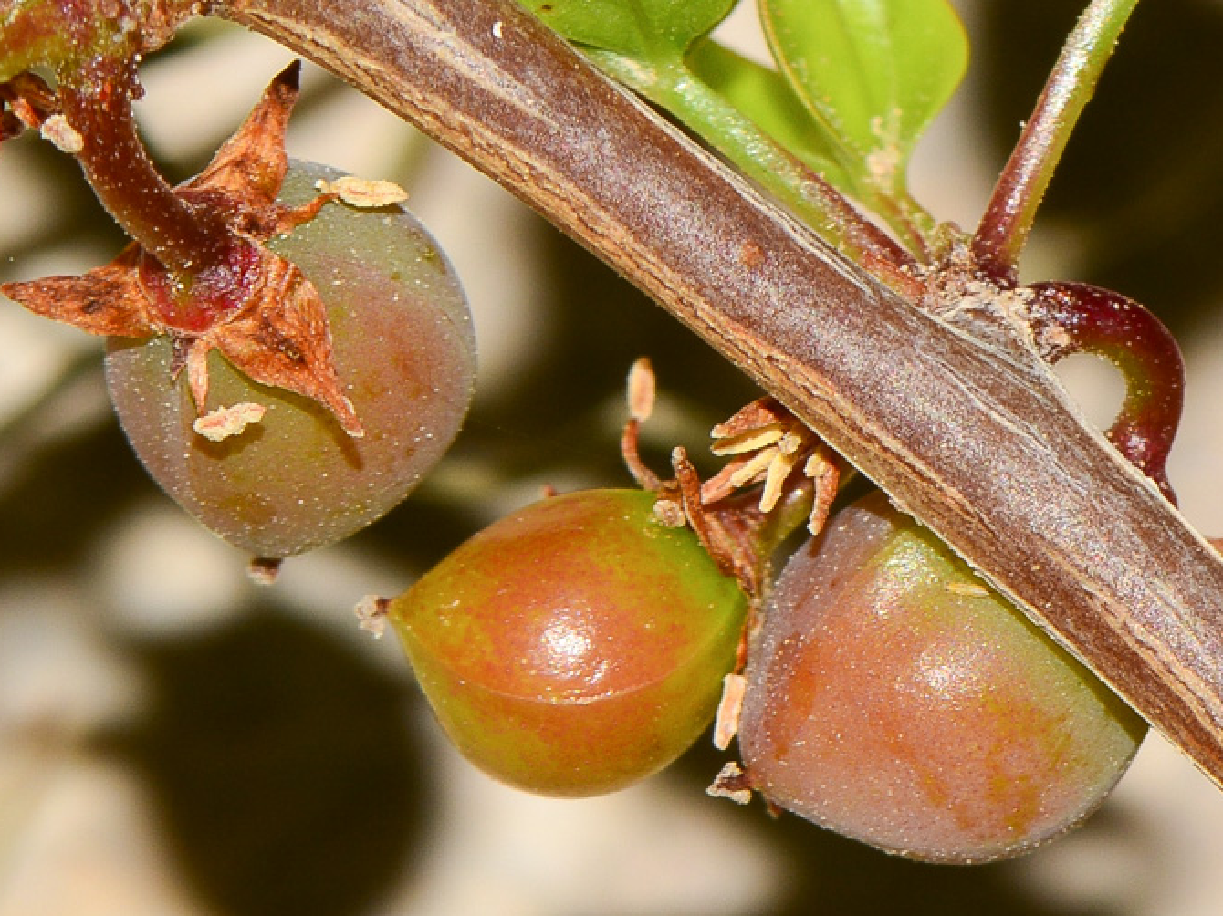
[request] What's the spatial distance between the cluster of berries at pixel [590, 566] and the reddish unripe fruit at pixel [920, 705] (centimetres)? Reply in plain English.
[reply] Between the cluster of berries at pixel [590, 566] and the reddish unripe fruit at pixel [920, 705], the distance is 0.8 cm.
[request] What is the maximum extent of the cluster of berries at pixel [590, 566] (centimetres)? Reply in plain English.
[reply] At its longest, the cluster of berries at pixel [590, 566] measures roughly 2.7 cm.
